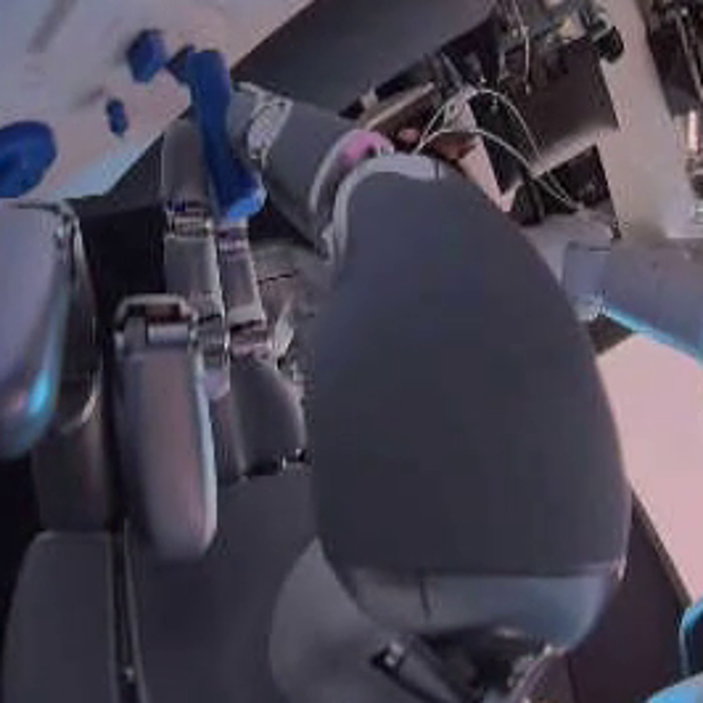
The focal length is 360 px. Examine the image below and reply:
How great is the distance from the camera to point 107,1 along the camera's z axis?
0.105m

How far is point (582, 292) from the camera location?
0.437m

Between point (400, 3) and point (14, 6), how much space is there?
0.359m

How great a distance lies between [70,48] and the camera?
11.5 cm

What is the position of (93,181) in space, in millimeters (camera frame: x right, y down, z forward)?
(-251, -125, 269)

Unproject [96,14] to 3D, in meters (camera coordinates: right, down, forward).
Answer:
(-0.122, -0.126, 0.108)

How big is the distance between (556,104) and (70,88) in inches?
63.17

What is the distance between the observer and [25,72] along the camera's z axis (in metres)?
0.105

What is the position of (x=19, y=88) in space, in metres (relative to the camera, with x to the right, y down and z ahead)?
(-0.175, -0.103, 0.110)

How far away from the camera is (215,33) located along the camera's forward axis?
0.183 m

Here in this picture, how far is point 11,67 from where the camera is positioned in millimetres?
95

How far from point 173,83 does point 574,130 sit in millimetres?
1524

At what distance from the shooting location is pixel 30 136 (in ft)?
0.455

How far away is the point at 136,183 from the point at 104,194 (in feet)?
0.147

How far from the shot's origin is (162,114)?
247 mm

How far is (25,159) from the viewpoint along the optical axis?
0.146m
